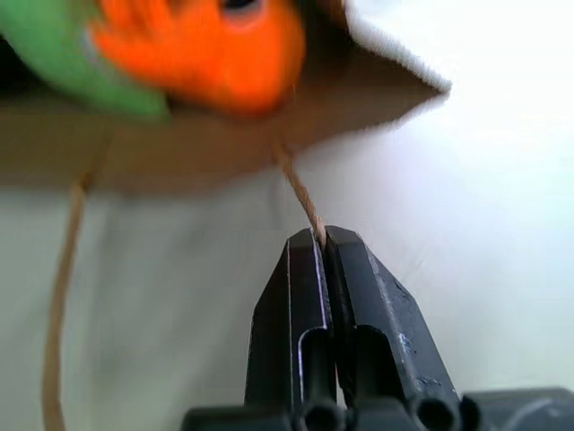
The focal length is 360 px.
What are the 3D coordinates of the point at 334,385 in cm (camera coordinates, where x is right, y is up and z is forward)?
(0.9, -3.0, 6.1)

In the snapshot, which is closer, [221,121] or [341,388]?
[341,388]

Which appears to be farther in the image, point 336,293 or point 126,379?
point 126,379

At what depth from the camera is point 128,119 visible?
0.14m

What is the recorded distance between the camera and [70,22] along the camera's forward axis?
0.13 meters

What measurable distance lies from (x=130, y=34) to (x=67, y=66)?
3.4cm

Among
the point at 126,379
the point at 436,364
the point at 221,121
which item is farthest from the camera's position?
the point at 221,121

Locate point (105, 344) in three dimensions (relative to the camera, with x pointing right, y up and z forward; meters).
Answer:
(-0.055, -0.040, 0.109)

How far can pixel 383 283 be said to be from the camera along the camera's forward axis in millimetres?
70

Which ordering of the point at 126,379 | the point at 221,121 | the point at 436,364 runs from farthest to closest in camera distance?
the point at 221,121, the point at 126,379, the point at 436,364

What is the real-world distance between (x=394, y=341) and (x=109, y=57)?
0.13 m

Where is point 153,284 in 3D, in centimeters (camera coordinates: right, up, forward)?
(-4.5, -2.4, 12.2)

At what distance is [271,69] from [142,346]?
0.11 meters

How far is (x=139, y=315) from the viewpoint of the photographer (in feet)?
0.38

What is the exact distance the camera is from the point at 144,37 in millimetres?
120

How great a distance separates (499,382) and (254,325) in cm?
8.9

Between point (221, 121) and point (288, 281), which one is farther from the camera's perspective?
point (221, 121)

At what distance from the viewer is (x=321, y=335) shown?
2.46 inches

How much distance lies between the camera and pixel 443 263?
133 millimetres

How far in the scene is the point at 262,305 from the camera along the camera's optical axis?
2.79 inches

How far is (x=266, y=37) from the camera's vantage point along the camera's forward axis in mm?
131

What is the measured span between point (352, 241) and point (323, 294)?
0.02 metres
